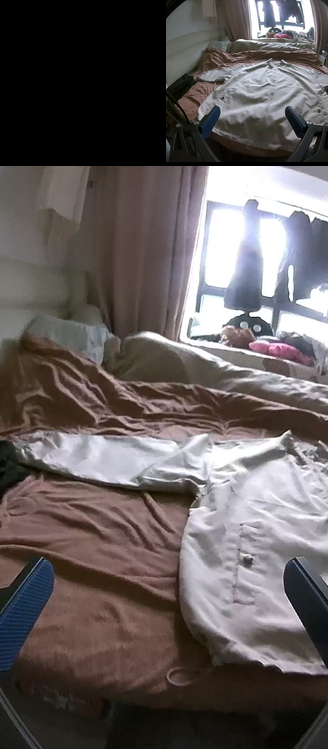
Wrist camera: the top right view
depth reading for the coat at 266,95: 14 inches
camera range to point 298,142: 5 inches
point 273,90 z distance from camera: 15 inches
farther from viewpoint the rumpled beige duvet at 266,46 vs point 293,37: point 293,37
point 201,65 camera range: 40 inches
point 239,93 range from camera: 16 inches
d(the rumpled beige duvet at 266,46, point 246,133): 45 inches
point 246,133 distance to camera: 8 inches
